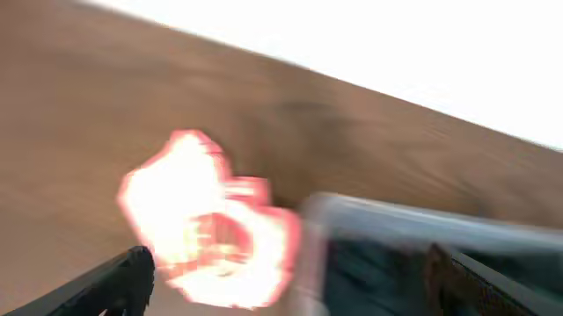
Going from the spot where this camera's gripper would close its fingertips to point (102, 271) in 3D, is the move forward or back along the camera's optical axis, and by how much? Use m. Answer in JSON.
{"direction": "back", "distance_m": 0.020}

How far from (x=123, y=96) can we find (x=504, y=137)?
63.5 cm

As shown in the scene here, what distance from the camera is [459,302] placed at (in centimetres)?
7.3

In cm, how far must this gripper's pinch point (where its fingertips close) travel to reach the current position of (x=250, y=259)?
24.9

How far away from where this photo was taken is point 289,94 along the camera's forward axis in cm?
47.0

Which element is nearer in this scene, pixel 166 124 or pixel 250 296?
pixel 250 296

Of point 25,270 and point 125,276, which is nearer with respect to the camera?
point 125,276

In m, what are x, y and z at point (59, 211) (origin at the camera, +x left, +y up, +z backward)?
(0.280, -0.066, -0.351)

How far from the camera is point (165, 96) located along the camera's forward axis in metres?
0.436

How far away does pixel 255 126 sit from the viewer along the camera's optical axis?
0.438m

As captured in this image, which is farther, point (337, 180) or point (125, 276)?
point (337, 180)

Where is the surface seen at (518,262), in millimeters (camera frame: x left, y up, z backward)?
(-301, -133, -364)

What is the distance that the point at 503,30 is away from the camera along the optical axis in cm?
34.4

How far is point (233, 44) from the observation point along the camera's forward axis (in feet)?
1.620

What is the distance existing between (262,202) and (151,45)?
322 millimetres

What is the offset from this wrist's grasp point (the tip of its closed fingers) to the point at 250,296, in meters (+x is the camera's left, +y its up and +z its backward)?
(0.038, -0.123, -0.227)

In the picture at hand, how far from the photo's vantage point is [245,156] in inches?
16.41

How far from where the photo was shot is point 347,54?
45.1 centimetres

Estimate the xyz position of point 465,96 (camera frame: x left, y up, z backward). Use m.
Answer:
(-0.288, 0.100, -0.450)

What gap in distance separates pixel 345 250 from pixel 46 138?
432 millimetres

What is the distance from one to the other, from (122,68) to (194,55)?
0.113 metres

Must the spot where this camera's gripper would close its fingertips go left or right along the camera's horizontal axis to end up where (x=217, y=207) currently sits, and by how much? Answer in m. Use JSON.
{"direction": "left", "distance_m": 0.078}

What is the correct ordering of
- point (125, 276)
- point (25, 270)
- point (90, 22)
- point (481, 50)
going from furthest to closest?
point (90, 22) → point (481, 50) → point (25, 270) → point (125, 276)

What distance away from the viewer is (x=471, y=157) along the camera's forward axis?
47.2 centimetres

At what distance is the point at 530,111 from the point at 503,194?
5.33 inches

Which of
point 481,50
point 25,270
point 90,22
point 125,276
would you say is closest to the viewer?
point 125,276

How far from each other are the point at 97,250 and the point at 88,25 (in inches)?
14.52
